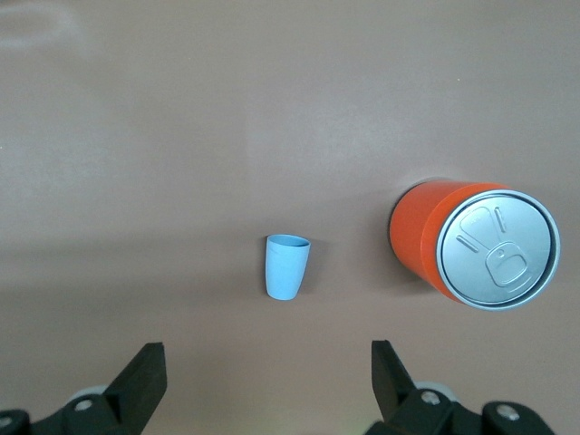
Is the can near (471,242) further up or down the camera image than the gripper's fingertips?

up

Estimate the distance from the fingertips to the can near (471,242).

around 39.2 cm

